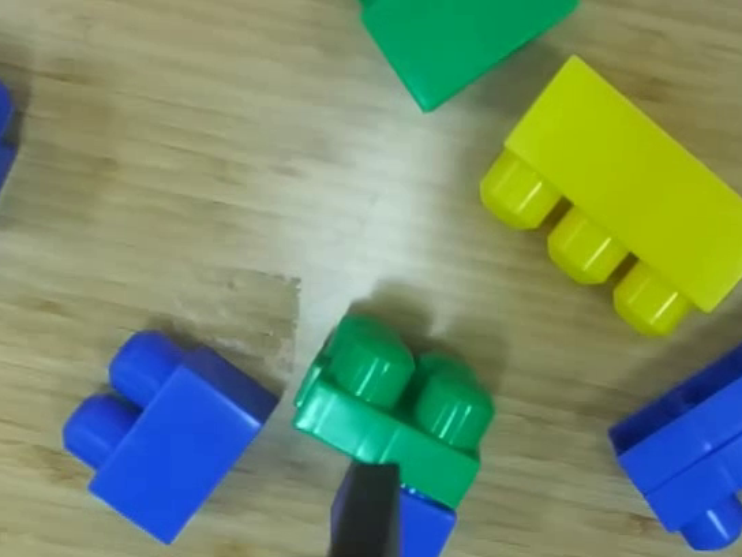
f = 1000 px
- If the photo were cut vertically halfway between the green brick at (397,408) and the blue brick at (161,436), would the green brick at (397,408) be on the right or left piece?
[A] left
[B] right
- [B] right
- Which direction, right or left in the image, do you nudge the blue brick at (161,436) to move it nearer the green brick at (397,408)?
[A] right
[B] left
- [A] right
